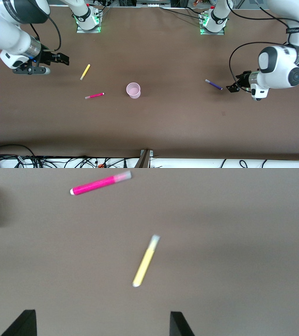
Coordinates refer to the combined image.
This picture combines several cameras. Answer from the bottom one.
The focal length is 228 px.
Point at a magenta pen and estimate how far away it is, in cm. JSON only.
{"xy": [101, 184], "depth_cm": 48.4}
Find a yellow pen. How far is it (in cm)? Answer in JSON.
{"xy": [145, 261], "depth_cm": 52.7}
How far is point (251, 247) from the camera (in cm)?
51.7
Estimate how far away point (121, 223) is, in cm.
51.1
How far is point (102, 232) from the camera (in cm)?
51.7
